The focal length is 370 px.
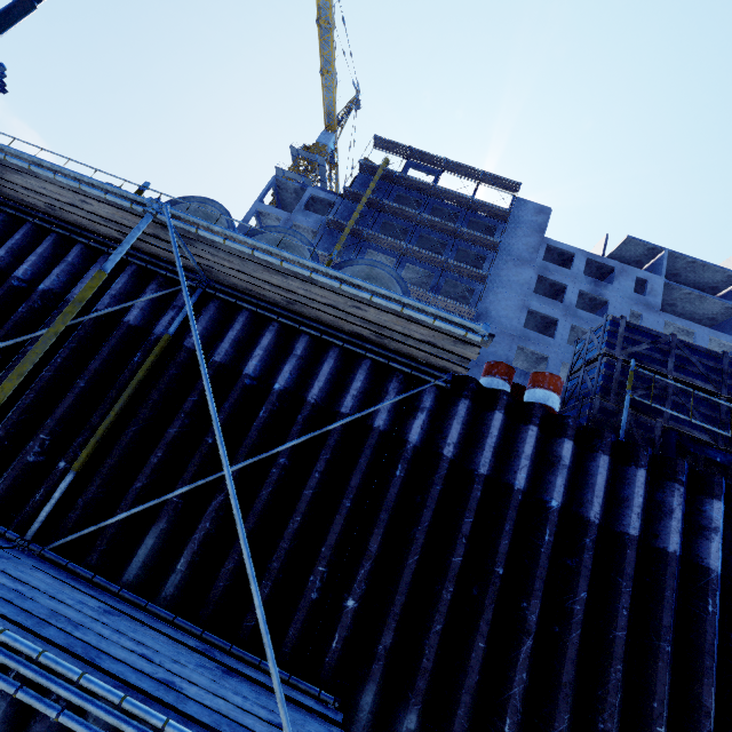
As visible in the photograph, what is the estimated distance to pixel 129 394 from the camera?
489cm

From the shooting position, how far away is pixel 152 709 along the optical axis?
2.71 metres

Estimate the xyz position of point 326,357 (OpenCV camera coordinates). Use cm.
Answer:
(-58, -13, 536)

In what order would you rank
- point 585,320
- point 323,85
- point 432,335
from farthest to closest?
1. point 323,85
2. point 585,320
3. point 432,335

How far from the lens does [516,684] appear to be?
4023 mm

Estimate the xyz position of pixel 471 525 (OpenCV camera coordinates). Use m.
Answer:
(1.33, 2.01, 4.61)

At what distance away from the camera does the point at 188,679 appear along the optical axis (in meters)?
3.17

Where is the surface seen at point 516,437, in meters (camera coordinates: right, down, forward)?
(2.10, 1.00, 5.12)

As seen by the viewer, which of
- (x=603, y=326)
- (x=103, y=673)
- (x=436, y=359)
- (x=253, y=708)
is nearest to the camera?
(x=103, y=673)

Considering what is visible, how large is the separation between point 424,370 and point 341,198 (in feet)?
120

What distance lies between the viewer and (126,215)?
482 centimetres

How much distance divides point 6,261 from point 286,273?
4.91 metres

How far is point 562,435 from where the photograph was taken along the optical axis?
5.10 meters

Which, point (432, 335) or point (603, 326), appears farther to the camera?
point (603, 326)

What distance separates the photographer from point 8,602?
317cm

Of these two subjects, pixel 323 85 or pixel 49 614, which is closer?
pixel 49 614

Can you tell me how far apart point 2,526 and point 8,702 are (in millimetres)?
1840

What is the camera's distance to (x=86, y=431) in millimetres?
4820

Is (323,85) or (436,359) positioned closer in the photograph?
(436,359)

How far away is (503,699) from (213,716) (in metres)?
3.07

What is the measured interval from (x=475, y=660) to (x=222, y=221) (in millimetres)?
8001

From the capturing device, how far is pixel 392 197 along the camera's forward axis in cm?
3778

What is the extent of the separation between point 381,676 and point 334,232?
33.6 m
